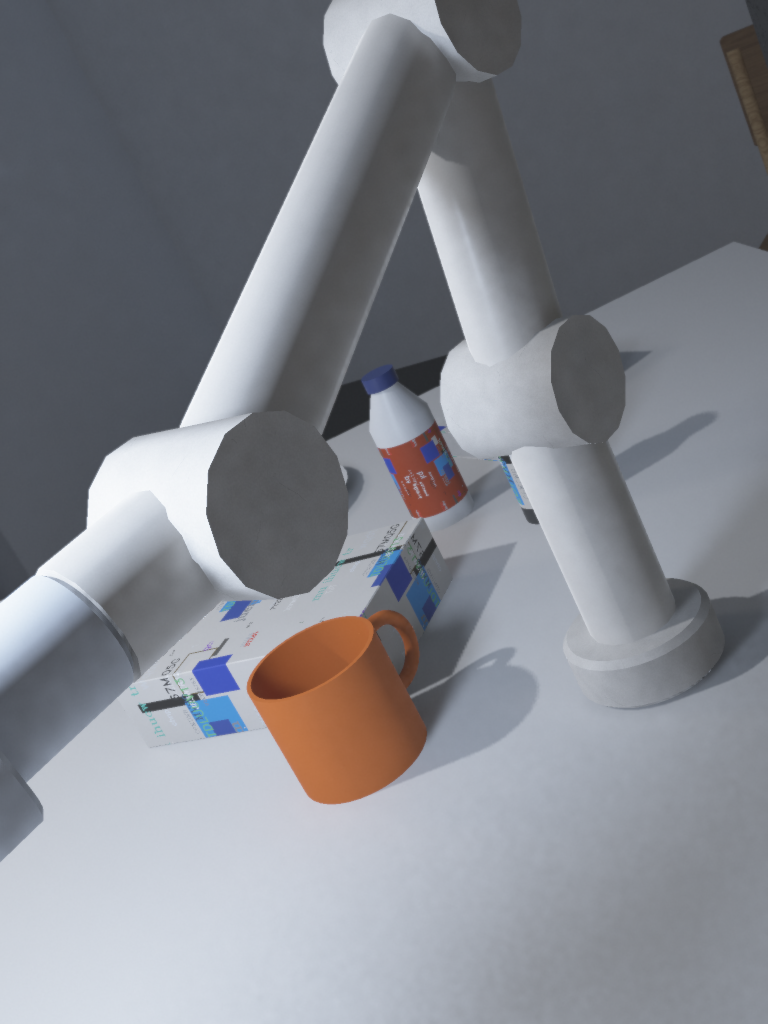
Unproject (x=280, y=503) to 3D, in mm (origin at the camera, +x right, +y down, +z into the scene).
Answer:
(-39, -3, 457)

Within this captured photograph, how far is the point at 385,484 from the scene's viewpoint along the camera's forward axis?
4.114 feet

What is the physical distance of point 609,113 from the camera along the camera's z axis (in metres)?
3.860

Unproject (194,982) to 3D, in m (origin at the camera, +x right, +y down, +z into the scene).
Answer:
(-0.105, 0.260, 0.678)

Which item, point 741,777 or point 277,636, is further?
point 277,636

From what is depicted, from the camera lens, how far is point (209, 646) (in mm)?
925

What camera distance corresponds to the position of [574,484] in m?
0.680

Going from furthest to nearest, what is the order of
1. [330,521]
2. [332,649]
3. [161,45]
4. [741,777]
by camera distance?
[161,45] → [332,649] → [741,777] → [330,521]

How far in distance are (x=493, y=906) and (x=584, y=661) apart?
16.3 cm

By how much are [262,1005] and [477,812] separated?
0.517ft

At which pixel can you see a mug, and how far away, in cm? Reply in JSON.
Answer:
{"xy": [345, 713], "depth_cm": 74.5}

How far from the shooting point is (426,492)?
42.19 inches

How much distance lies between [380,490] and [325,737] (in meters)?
0.522

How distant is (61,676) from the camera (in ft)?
1.357

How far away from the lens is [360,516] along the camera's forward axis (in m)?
1.204

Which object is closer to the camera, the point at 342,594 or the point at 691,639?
the point at 691,639

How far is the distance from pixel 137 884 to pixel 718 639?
400 mm

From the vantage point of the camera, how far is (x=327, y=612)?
34.80 inches
